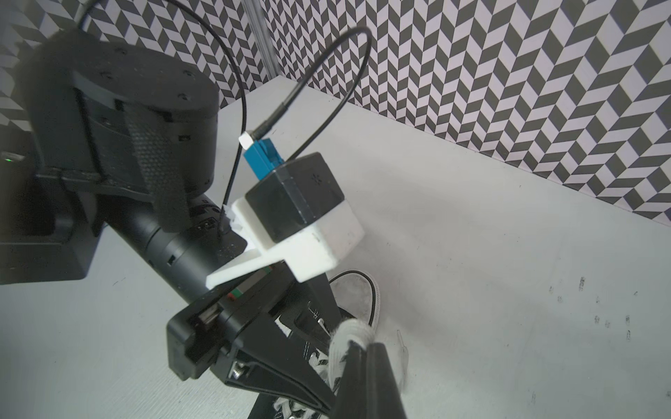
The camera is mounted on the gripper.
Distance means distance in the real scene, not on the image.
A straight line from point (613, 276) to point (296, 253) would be 17.2in long.
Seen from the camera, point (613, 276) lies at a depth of 12.3in.
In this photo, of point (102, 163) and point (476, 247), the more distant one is point (476, 247).
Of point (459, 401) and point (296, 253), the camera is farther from point (459, 401).
